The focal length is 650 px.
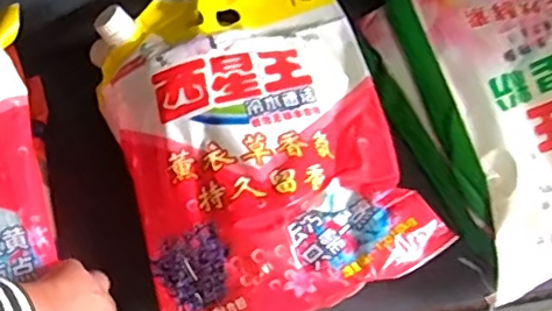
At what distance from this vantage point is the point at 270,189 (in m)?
0.537

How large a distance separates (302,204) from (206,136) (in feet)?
0.316

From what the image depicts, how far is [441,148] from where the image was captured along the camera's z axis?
2.077 ft

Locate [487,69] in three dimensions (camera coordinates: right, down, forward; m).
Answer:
(0.178, -0.072, 0.627)

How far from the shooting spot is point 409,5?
65.9cm

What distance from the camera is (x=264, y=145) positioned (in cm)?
55.3

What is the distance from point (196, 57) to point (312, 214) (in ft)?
0.552

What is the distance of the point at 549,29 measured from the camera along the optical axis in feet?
2.129

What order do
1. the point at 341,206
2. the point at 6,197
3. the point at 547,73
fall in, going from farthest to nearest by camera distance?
the point at 547,73 > the point at 341,206 > the point at 6,197

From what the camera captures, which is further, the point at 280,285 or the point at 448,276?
the point at 448,276

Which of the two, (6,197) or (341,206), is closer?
(6,197)

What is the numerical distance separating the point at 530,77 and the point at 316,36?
18.8 cm

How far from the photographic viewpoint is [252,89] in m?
0.581

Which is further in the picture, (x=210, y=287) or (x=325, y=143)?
(x=325, y=143)

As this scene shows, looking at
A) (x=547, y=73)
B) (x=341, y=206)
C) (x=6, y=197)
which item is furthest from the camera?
(x=547, y=73)

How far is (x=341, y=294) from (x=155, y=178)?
0.180 metres

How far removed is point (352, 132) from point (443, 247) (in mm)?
125

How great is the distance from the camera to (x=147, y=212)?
547 mm

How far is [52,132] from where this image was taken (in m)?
1.043

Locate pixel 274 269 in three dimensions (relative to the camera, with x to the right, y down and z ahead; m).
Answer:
(-0.002, 0.090, 0.516)

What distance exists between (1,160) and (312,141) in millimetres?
261

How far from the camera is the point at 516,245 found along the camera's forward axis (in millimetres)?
599

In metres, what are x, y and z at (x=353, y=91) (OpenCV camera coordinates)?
(0.067, -0.057, 0.633)
